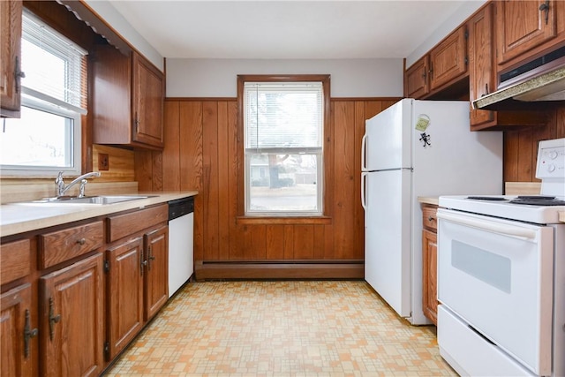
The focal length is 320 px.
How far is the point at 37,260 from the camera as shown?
1139mm

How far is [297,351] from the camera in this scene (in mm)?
1895

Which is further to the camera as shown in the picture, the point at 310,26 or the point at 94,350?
the point at 310,26

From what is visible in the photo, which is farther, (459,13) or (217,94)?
(217,94)

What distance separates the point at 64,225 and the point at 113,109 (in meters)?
1.54

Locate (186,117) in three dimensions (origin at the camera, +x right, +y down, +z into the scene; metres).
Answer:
(-0.99, -0.73, 3.26)

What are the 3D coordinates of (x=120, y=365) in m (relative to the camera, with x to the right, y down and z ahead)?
(-0.91, 0.99, 1.77)

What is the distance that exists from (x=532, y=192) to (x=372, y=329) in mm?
1354

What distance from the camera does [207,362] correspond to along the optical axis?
70.4 inches

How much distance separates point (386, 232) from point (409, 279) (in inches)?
15.6

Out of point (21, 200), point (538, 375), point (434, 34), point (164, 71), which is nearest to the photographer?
point (538, 375)

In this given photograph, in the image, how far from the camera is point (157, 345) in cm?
197

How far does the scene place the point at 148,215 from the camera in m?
2.09

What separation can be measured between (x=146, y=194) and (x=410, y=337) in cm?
231

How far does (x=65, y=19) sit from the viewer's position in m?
2.15

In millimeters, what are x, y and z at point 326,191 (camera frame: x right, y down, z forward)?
(453, 27, 3270)

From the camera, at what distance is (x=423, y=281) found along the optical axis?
218cm

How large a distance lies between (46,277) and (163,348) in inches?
40.1

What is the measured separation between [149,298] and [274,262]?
141cm

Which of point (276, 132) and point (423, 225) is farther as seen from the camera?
point (276, 132)

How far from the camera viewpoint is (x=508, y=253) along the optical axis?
50.7 inches

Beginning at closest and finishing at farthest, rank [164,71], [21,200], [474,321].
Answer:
[474,321], [21,200], [164,71]

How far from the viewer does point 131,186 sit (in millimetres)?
3150
